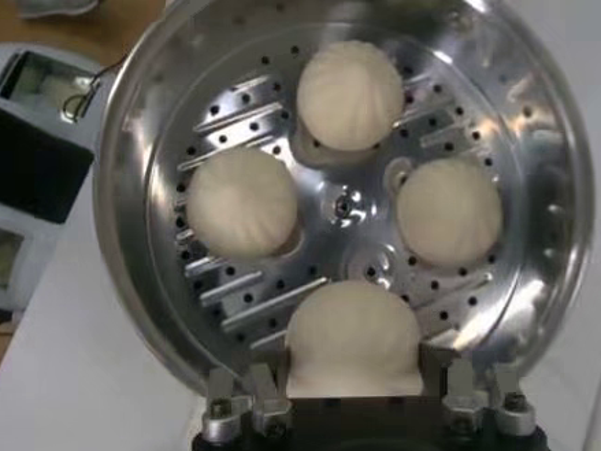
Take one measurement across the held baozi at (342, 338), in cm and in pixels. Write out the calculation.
Physical size ≈ 7.0 cm
Endpoints: (286, 338), (419, 338)
Size in pixels = 419 − 286 = 133 px
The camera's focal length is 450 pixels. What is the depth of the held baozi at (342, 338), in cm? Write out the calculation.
Depth = focal length × physical size / size in pixels = 450 × 7.0 / 133 = 23.7 cm
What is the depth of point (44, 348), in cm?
44.2
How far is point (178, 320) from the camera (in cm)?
30.0
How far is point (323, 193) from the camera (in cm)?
32.6
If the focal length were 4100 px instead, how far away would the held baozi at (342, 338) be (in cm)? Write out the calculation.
Depth = focal length × physical size / size in pixels = 4100 × 7.0 / 133 = 215.8 cm
